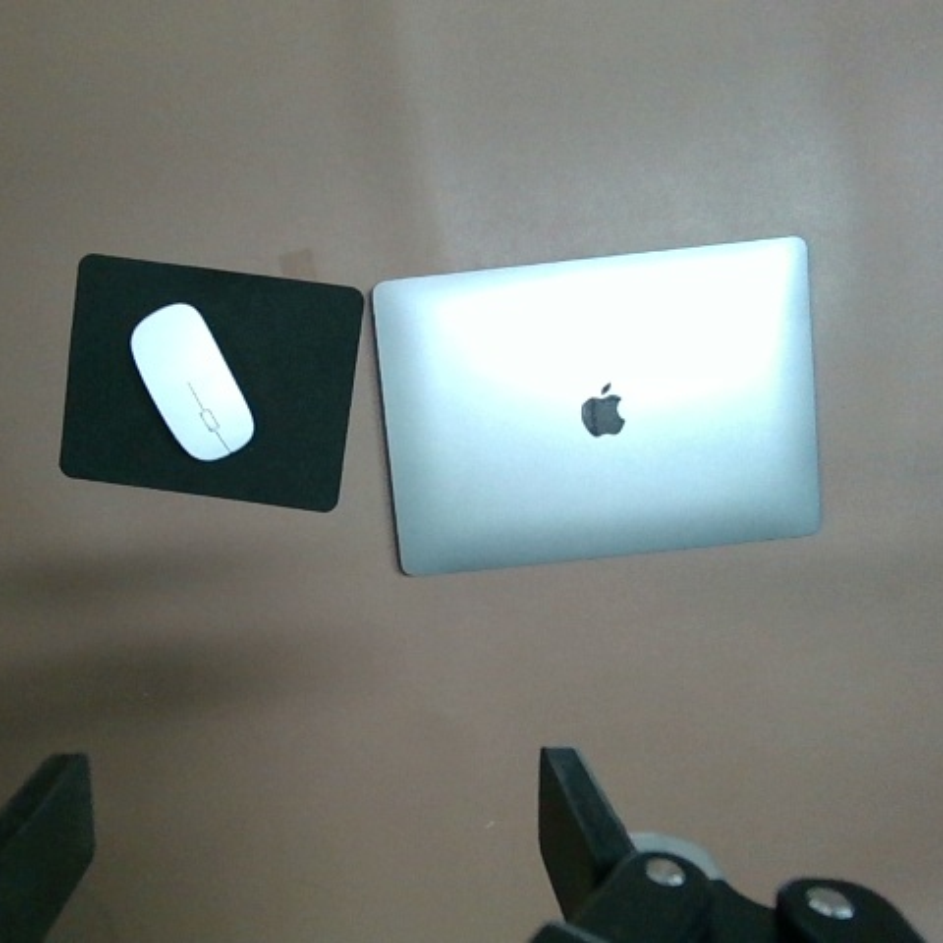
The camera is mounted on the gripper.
[request] left or right to line up w/ the laptop?
A: right
B: left
[reply] A
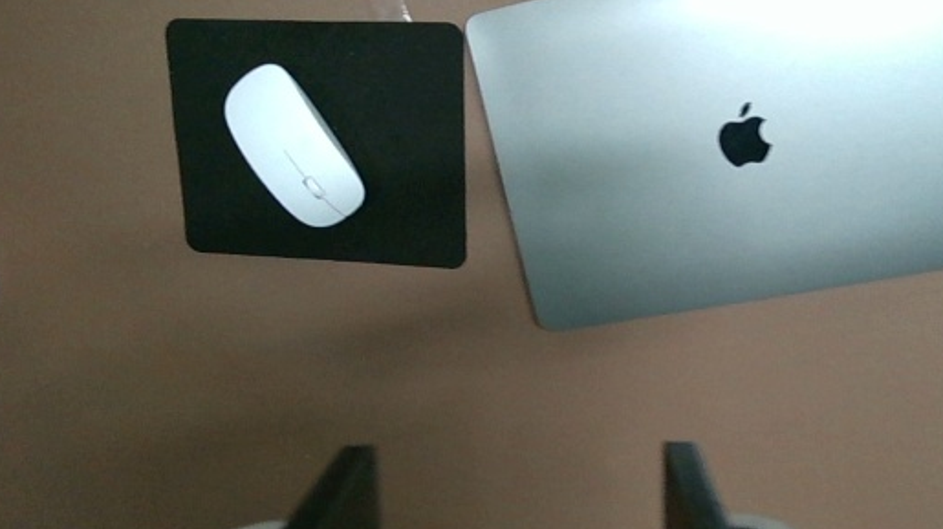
[request] left or right to line up w/ the laptop?
A: left
B: right
[reply] B
